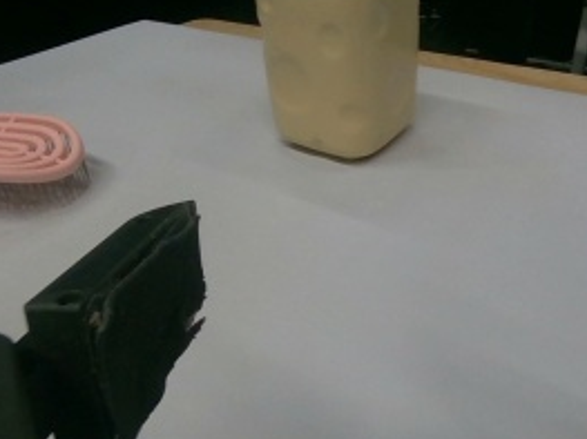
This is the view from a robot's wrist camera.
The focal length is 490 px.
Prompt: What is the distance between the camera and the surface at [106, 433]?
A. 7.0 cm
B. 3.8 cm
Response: A

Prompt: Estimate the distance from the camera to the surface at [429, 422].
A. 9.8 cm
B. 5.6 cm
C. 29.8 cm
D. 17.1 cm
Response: D

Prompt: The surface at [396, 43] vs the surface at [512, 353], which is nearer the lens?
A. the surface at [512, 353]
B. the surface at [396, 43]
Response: A

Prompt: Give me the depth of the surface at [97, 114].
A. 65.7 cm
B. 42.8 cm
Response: B

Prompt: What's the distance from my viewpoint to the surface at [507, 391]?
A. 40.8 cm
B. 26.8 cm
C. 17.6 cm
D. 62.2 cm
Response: C

